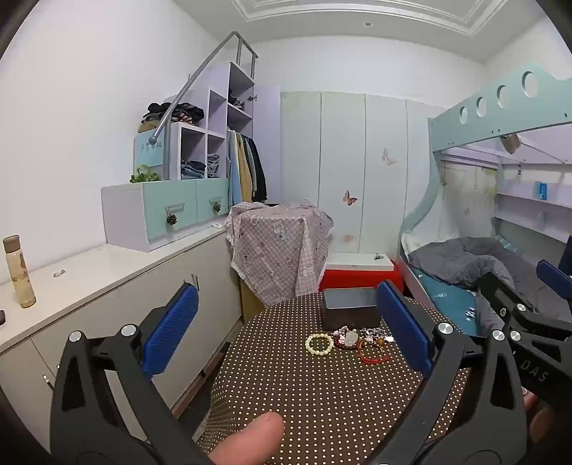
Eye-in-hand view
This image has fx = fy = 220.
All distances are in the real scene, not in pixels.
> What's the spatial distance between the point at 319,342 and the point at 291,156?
167cm
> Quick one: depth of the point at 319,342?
43cm
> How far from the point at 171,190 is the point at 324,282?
127cm
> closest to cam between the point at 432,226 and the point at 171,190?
The point at 171,190
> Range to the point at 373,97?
163cm
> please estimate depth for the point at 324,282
166cm
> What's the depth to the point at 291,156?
188cm
